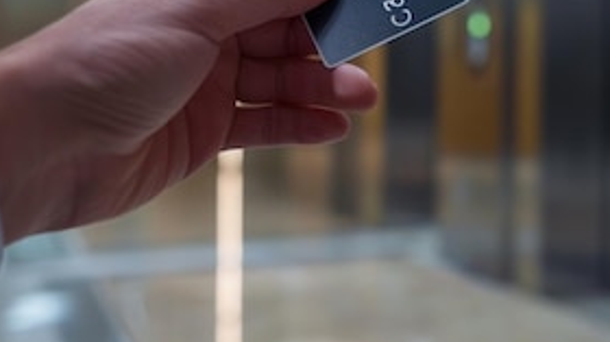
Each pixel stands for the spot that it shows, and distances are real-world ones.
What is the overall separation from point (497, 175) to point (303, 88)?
3.49 m

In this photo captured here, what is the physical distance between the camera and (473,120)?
4.48m

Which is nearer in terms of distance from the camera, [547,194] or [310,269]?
[547,194]

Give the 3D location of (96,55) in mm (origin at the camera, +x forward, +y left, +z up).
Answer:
(585, 128, 73)

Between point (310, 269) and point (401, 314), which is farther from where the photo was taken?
point (310, 269)

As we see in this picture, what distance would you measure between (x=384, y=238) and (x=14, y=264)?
6.69 feet

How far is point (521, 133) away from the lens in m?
4.11

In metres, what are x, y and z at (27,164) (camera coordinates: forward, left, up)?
(0.53, 0.15, 0.00)

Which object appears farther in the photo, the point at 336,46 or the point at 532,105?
the point at 532,105

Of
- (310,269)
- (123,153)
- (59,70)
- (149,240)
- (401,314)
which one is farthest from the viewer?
(149,240)

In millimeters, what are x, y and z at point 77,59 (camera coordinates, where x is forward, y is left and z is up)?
(573, 137, 68)

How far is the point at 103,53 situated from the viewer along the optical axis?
59cm

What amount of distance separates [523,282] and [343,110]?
3.29 m

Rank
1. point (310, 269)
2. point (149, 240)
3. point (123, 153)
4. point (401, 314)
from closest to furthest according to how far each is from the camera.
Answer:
point (123, 153) < point (401, 314) < point (310, 269) < point (149, 240)

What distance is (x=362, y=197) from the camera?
6.20 m

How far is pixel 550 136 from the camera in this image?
12.9 feet

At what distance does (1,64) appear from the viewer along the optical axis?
536mm

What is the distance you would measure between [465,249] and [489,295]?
0.57m

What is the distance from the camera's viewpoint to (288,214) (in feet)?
21.8

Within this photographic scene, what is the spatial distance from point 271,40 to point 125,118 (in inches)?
12.8

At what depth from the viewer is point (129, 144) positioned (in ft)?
2.08

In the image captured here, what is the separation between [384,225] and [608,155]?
7.22ft

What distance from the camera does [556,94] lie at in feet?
12.8
